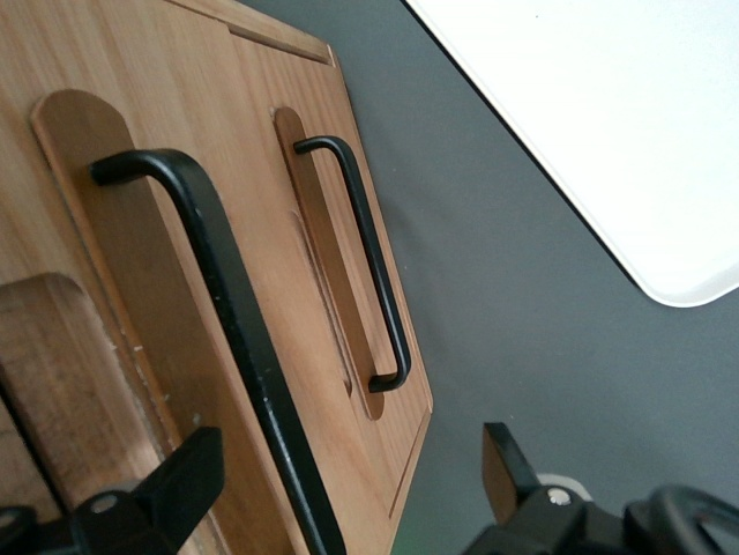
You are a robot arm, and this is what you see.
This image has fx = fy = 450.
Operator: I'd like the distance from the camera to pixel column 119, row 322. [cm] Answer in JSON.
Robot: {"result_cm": 12.9}
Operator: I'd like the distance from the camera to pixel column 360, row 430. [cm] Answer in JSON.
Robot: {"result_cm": 27.9}
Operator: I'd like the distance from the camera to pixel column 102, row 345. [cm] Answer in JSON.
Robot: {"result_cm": 13.0}
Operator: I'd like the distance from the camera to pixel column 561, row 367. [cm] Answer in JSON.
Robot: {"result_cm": 39.7}
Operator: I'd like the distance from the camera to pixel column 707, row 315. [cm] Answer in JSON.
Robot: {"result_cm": 34.6}
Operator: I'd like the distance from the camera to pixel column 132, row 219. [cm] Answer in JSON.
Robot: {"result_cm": 13.7}
